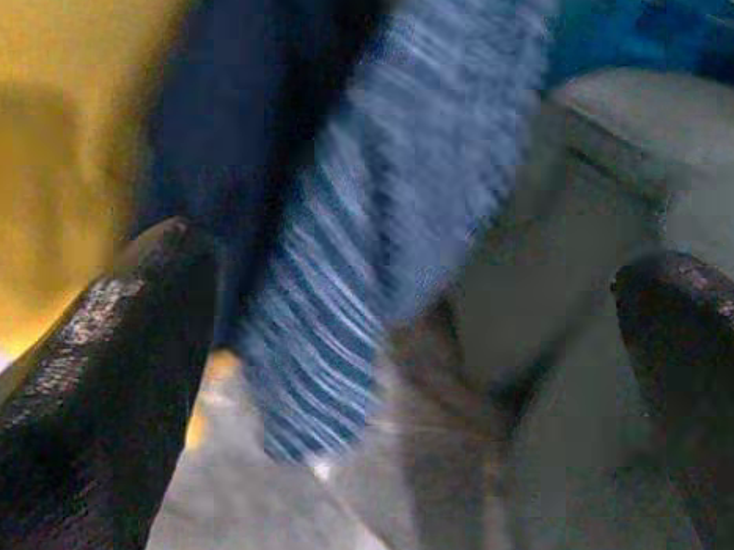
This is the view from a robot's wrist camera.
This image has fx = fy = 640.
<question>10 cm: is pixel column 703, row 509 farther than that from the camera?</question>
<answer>No</answer>
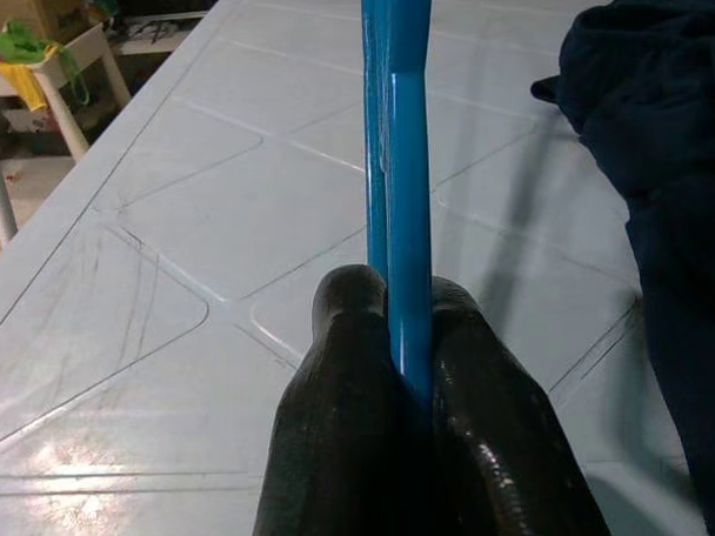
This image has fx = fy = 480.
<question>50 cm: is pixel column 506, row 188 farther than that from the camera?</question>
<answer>No</answer>
